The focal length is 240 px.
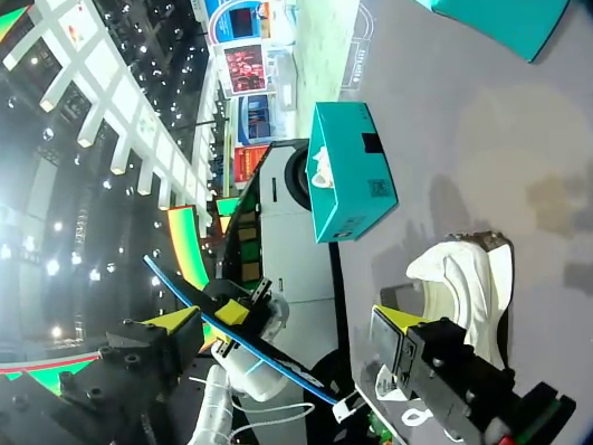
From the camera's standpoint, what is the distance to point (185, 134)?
7160mm

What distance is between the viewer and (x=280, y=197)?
9.532 feet

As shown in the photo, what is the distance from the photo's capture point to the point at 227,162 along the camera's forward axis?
24.391ft

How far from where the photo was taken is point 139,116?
210.89 inches

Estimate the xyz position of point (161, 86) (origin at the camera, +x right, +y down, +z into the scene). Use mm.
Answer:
(-4648, -4802, 6304)

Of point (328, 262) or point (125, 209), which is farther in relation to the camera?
point (125, 209)

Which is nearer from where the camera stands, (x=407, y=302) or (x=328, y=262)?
(x=407, y=302)

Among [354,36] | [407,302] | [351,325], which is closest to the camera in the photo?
[407,302]

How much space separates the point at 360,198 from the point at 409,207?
105mm

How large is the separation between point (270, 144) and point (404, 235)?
2996 mm

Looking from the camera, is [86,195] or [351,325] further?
[86,195]

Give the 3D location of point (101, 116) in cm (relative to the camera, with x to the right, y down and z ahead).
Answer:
(-482.4, -269.0, 395.7)

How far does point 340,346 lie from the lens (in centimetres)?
243.7

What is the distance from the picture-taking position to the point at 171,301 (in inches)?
257.07

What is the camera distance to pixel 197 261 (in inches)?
252.26

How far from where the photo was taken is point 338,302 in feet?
8.53

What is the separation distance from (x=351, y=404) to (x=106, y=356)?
2217mm

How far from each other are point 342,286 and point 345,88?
2.58m

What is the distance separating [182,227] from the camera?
21.537 ft

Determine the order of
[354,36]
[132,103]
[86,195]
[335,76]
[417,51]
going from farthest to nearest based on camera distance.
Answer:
[132,103] > [86,195] > [335,76] > [354,36] > [417,51]

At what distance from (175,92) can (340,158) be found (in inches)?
348.85

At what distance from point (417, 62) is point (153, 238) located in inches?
292.32

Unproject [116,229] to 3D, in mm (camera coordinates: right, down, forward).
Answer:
(-4657, 170, 4865)
